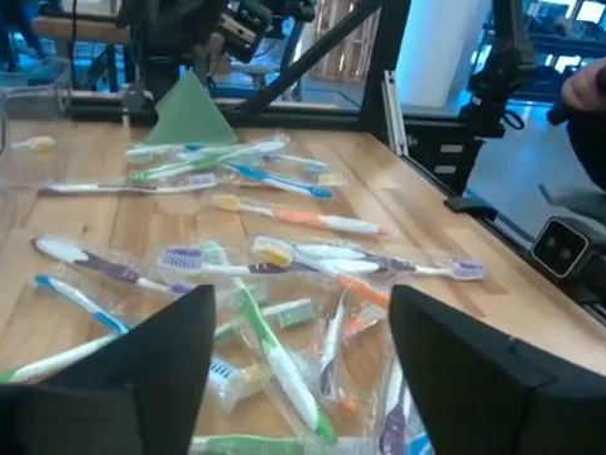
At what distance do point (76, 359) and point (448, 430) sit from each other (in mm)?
224

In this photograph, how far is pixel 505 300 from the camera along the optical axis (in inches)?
14.20

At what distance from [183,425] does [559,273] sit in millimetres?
403

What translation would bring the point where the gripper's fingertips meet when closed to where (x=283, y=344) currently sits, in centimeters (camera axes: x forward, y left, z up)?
(16.0, 1.5, -5.7)

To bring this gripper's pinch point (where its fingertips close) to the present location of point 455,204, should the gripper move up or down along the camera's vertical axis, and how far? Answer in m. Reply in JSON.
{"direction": "up", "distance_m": 0.048}

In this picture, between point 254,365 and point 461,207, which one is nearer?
point 254,365

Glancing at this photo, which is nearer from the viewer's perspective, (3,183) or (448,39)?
(3,183)

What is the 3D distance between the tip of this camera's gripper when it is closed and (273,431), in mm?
142

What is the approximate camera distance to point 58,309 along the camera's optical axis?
27.1 centimetres

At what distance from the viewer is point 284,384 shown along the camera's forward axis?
231 millimetres

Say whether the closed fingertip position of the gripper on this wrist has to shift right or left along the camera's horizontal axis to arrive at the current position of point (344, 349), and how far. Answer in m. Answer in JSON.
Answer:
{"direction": "right", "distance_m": 0.025}

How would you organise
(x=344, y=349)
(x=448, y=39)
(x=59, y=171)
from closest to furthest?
1. (x=344, y=349)
2. (x=59, y=171)
3. (x=448, y=39)

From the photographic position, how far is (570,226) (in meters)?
0.382

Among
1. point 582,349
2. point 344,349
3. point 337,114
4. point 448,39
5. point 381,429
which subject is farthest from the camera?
point 448,39

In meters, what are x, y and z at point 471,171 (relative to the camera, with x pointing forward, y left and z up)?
(0.838, -0.333, 0.112)

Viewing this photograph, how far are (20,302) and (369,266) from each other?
0.263 metres

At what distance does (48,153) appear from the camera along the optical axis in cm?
48.6

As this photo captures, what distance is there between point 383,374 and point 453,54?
440.6 centimetres

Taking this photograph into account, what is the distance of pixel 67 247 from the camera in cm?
31.8

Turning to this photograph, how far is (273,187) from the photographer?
49.1 cm

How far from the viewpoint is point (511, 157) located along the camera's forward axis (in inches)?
148.02

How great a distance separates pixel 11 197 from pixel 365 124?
0.556 meters

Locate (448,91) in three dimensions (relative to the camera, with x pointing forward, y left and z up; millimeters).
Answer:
(4243, -1463, 1371)

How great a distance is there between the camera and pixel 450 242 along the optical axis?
43.6 centimetres

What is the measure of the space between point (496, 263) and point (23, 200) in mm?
474

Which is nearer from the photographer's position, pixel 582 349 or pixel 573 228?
pixel 582 349

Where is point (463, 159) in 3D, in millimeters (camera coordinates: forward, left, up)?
(819, -311, 131)
